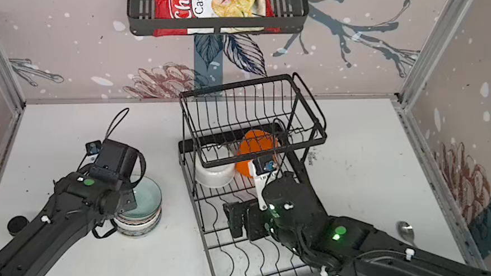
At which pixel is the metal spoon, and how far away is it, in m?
(406, 230), 0.941 m
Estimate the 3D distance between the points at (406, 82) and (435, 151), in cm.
22.5
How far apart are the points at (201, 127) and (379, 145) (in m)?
0.541
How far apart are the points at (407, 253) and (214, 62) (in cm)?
78.9
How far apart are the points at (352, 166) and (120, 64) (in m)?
0.706
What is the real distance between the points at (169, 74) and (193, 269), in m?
0.576
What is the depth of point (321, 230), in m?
0.622
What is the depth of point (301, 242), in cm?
59.8
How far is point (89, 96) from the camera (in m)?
1.264
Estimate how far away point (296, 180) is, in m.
1.021
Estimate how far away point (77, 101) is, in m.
1.276
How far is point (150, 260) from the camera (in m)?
0.910
